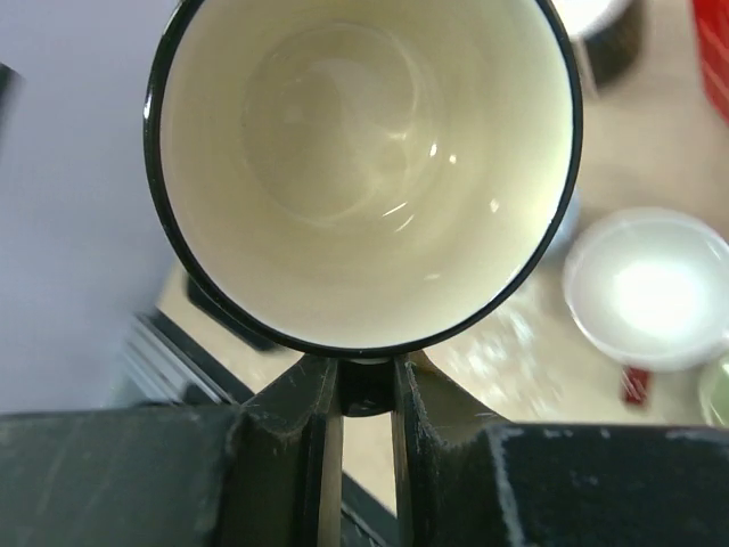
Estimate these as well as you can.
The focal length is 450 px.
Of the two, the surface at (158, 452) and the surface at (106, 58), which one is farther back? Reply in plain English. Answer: It would be the surface at (106, 58).
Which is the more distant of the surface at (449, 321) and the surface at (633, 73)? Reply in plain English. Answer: The farther one is the surface at (633, 73).
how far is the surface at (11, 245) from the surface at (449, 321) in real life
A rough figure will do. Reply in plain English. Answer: roughly 72 centimetres
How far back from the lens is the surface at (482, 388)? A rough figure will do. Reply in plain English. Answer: 46 centimetres or so.
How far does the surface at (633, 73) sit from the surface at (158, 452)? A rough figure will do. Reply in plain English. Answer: I get 52 centimetres.
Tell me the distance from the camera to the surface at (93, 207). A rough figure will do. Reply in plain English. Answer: That's 66 centimetres.
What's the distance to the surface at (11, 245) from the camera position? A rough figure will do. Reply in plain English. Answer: Maybe 60 centimetres.
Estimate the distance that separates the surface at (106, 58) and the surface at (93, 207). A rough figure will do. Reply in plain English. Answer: Best guess: 21 centimetres.
